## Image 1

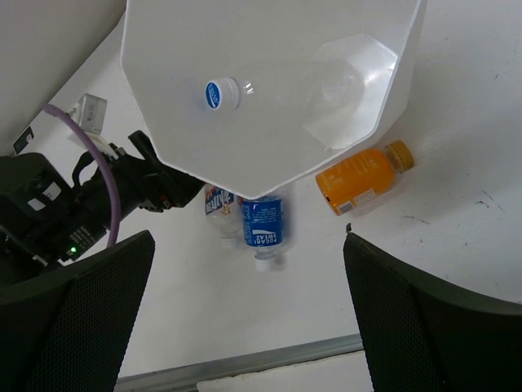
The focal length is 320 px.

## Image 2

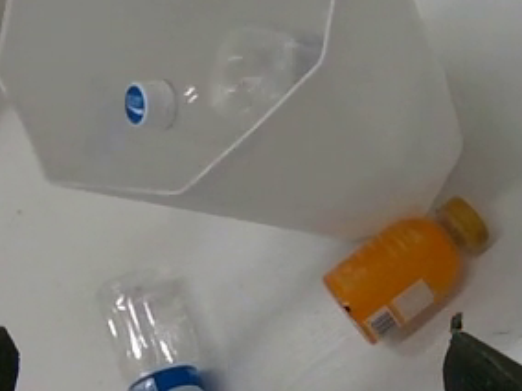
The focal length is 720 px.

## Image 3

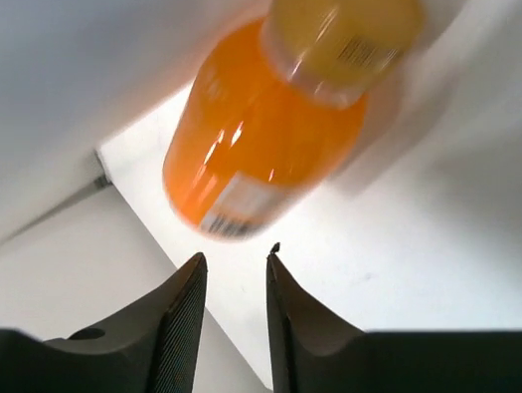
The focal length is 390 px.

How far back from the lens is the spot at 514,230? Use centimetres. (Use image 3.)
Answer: It's 13.3 cm away.
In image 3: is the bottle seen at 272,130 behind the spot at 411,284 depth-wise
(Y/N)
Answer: N.
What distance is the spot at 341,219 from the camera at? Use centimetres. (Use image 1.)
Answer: Looks like 47.6 cm.
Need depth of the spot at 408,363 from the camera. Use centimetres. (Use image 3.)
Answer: It's 3.2 cm away.
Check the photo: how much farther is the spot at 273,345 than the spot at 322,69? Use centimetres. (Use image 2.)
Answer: About 29.5 cm further away.
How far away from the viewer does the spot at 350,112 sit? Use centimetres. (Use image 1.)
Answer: The depth is 44.5 cm.
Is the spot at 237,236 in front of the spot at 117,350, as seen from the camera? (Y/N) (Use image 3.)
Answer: N.
